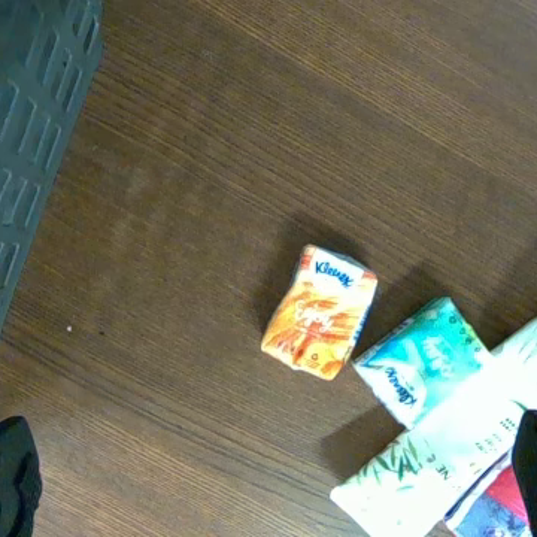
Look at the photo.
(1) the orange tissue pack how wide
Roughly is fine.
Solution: ~2 inches
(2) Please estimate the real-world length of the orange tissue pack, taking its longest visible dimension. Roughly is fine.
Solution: ~3 inches
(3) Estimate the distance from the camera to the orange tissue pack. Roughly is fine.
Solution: ~12 inches
